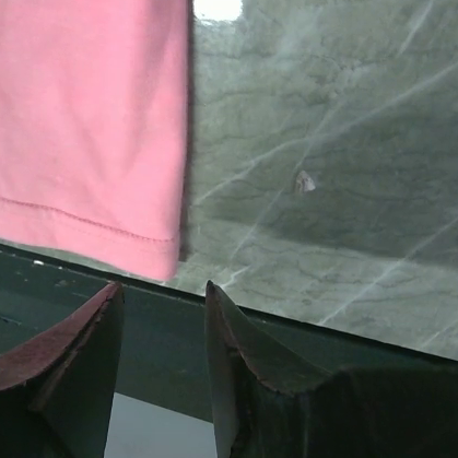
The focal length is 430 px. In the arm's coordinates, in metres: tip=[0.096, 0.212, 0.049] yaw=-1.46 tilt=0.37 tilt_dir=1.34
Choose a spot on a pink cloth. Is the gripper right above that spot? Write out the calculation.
Pink cloth: at (14, 109)
Where the gripper would land: (199, 224)
Error right in the image ≈ -0.077 m
Error up in the image ≈ 0.039 m
Image right, in the arm's axes = (cos(yaw), sin(yaw)) = (cos(-1.46), sin(-1.46)) = (0.111, -0.994)
Image up, in the arm's axes = (-sin(yaw), cos(yaw)) = (0.994, 0.111)
Move = error right · image right + error up · image up = -0.077 · (0.111, -0.994) + 0.039 · (0.994, 0.111) = (0.030, 0.081) m
New position = tip + move = (0.096, 0.212) + (0.030, 0.081) = (0.126, 0.293) m
Length of the move = √(0.030² + 0.081²) = 0.086 m
Lined up (within 0.02 m)? 0.086 ≥ 0.02, so no
